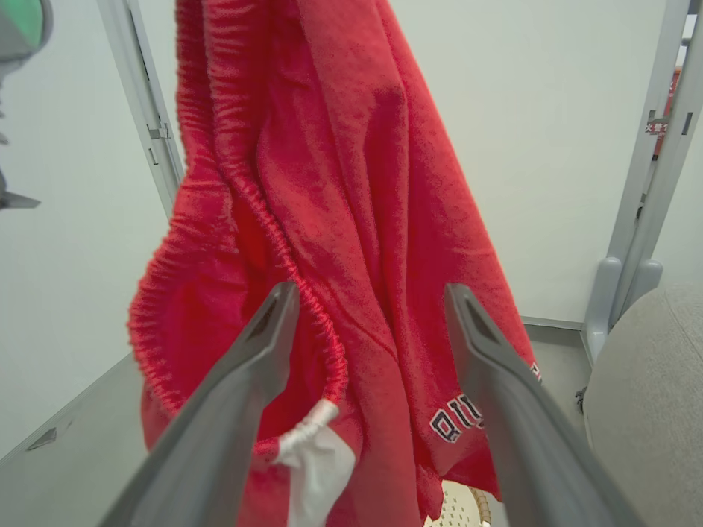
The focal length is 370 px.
* **the surface at x=554, y=39 distance from the surface at x=350, y=66:** 628 millimeters.
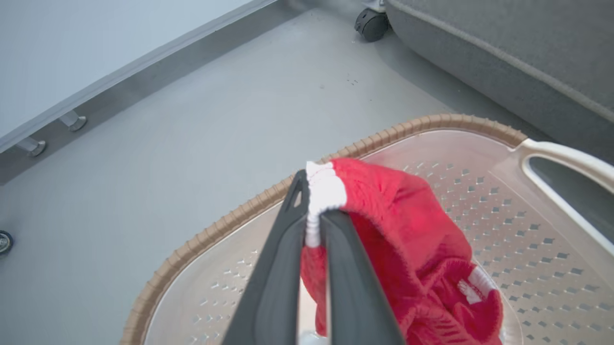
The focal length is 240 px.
* **the surface at x=478, y=202 distance from the surface at x=81, y=310:** 487 millimeters.
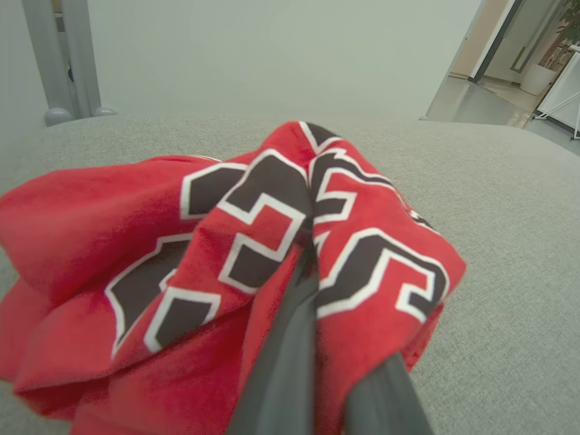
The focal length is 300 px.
* **the surface at x=28, y=165 distance from the surface at x=517, y=30:** 4489 millimeters.
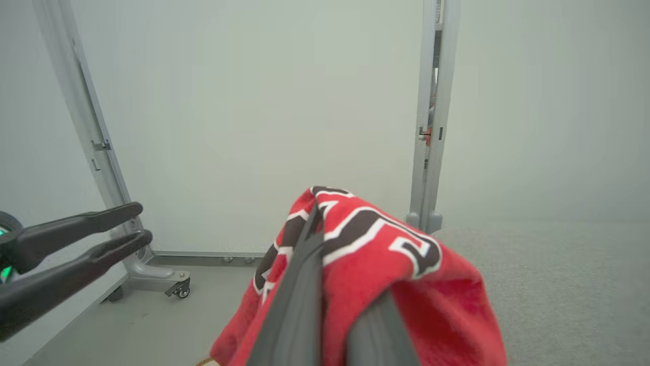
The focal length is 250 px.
* **the surface at x=134, y=259 distance from the surface at x=85, y=208:** 225 millimeters.
